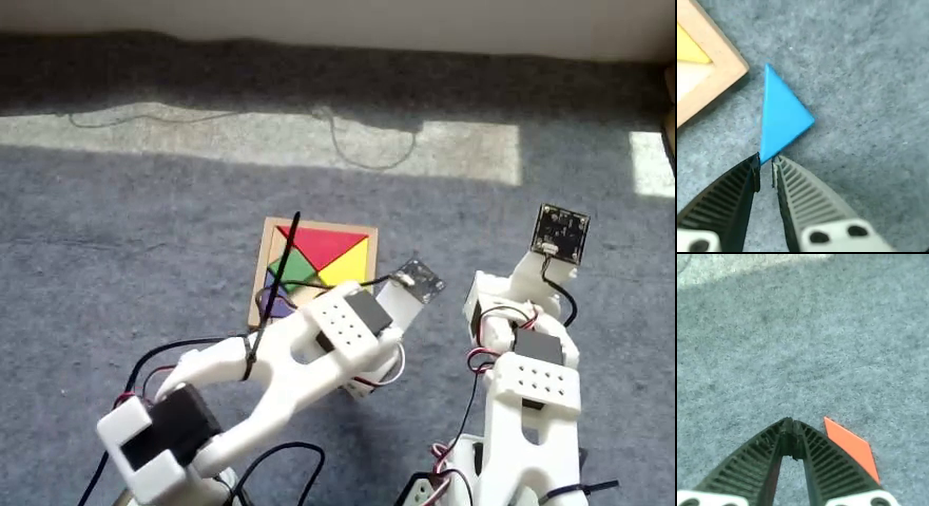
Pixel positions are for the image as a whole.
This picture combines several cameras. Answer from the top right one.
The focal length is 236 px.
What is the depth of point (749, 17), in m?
0.10
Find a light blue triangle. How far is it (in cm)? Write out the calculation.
Pixel: (782, 115)
Opposite edges: (762, 114), (813, 116)
Apparent span = √((813 - 762)² + (116 - 114)²) = 51 px
True span ≈ 2.4 cm
Distance from the camera = focal length · true span / apparent span = 236 · 2.4 / 51 = 11.1 cm
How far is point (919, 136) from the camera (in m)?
0.12
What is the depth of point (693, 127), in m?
0.12
